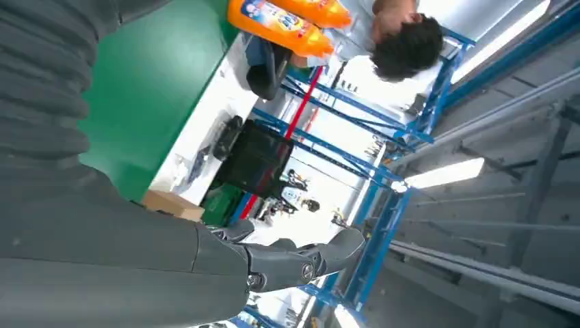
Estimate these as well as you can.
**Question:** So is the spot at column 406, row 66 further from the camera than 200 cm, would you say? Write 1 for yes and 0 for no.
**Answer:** 0

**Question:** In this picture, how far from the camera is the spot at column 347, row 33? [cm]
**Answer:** 110.7

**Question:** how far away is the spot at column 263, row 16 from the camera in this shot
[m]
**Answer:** 0.708

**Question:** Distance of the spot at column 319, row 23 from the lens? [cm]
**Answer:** 79.8

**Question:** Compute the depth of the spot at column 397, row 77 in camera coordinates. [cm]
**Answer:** 108.8

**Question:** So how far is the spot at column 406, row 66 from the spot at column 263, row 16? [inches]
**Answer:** 22.5

